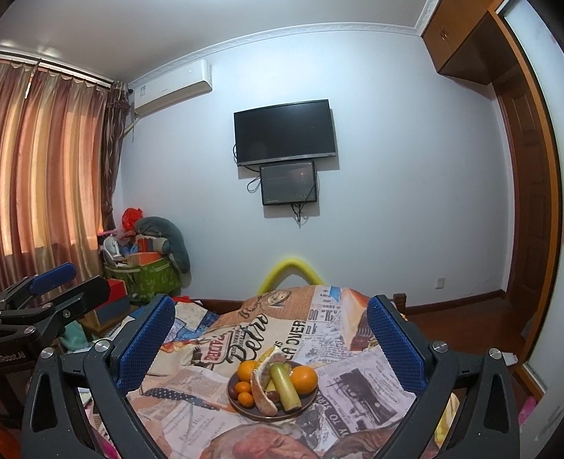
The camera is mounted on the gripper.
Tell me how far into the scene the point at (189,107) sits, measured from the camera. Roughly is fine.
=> 69 inches
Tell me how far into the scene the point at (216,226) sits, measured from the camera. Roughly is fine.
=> 72 inches
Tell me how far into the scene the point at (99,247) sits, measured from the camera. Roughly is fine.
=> 62 inches
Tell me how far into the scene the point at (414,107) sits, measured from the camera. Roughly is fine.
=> 56 inches
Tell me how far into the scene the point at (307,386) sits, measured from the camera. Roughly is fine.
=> 15 inches
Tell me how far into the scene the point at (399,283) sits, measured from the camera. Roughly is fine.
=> 64 inches
